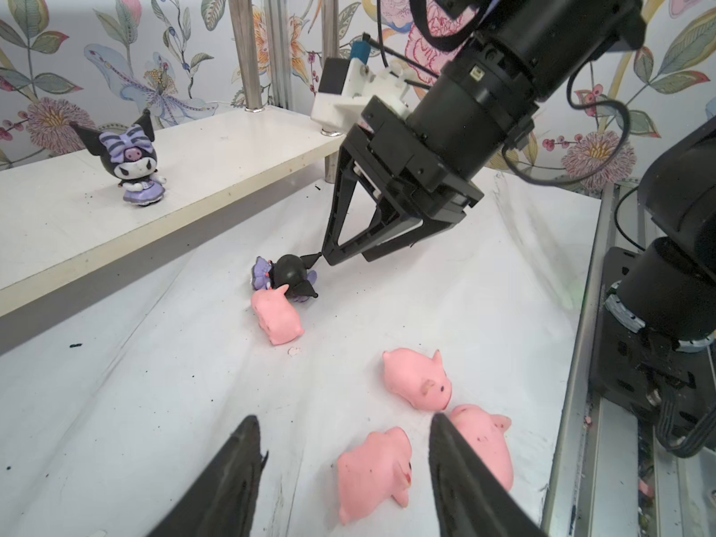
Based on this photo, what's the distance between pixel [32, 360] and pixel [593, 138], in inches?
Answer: 27.9 inches
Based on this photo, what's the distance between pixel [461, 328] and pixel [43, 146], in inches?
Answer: 26.9 inches
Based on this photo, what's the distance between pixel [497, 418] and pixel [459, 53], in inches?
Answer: 7.8 inches
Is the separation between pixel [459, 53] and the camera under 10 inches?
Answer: yes
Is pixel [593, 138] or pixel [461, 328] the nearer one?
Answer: pixel [461, 328]
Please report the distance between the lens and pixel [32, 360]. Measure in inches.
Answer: 8.4 inches
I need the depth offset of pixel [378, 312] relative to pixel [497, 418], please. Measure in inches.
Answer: 3.5 inches
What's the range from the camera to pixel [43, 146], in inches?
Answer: 18.5 inches
